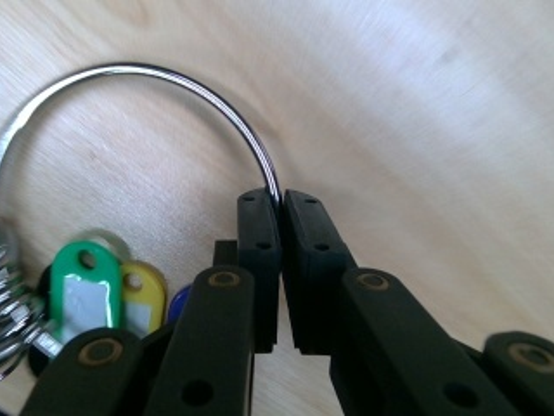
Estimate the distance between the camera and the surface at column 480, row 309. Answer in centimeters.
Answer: 13.5 centimetres.
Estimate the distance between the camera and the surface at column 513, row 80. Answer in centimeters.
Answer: 11.6 centimetres.
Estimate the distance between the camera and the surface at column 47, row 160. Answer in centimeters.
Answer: 10.4 centimetres.
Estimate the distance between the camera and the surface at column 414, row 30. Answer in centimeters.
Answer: 10.9 centimetres.
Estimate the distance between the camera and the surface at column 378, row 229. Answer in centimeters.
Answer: 12.3 centimetres.
